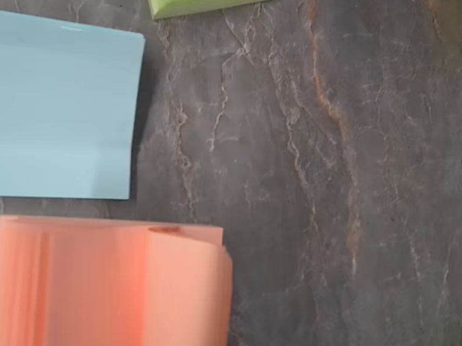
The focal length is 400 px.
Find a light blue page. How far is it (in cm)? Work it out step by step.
Position in the image: (42, 78)
Opposite edges: (36, 197), (43, 18)
Apparent span = √((43 − 36)² + (197 − 18)²) = 179 px
Real span ≈ 7.6 cm
Depth = focal length × real span / apparent span = 400 × 7.6 / 179 = 17.0 cm
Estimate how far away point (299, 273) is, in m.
0.244
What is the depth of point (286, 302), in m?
0.241
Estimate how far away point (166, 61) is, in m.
0.217
